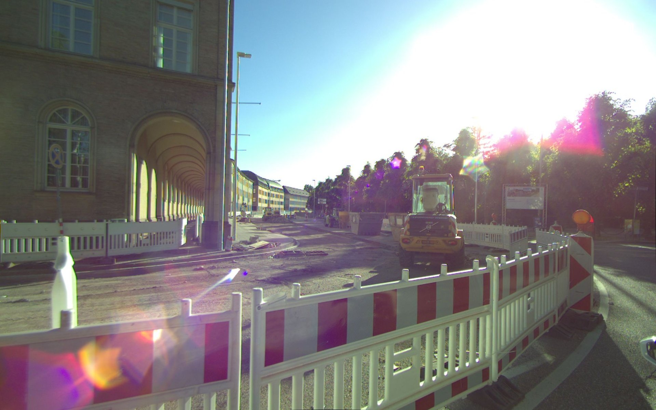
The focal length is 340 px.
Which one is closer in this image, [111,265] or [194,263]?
[111,265]

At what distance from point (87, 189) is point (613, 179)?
94.8 feet

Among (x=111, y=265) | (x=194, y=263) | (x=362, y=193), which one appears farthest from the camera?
(x=362, y=193)

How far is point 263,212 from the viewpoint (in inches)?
2384

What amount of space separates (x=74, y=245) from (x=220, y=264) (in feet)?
12.4

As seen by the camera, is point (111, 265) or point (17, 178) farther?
point (17, 178)

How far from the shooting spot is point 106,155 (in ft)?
36.5

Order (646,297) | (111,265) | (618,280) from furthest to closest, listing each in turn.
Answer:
(111,265) > (618,280) > (646,297)

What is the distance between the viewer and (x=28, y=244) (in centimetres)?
853

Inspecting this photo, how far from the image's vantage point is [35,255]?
8564 millimetres

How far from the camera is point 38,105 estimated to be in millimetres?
10320

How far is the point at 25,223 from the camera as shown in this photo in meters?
8.45

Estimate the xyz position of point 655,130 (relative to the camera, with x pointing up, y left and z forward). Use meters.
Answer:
(5.63, -24.78, 25.63)

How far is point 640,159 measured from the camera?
998 inches

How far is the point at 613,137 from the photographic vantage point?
72.5 feet

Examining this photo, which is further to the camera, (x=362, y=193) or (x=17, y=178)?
(x=362, y=193)

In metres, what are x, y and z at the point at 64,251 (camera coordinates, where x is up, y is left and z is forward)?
(-1.11, 7.02, 8.87)

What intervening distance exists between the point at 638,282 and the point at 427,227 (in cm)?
458

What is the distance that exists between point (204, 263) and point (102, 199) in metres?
4.26

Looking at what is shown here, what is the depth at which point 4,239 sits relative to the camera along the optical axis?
9.95m

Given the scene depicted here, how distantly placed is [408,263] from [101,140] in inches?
418

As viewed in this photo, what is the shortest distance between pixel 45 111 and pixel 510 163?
30527mm

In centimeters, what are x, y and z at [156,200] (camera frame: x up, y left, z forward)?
(41, 1040, 2014)
